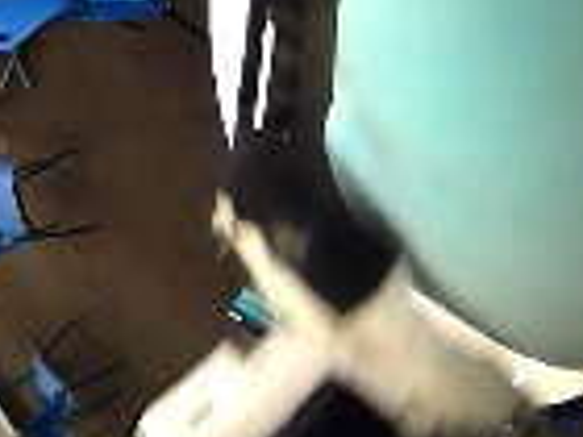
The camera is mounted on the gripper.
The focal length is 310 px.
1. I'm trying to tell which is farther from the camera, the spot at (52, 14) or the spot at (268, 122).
spot at (52, 14)
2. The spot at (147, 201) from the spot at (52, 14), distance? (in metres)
1.19
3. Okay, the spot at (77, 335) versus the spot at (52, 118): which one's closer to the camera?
spot at (52, 118)
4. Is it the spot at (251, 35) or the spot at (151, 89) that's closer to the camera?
spot at (251, 35)
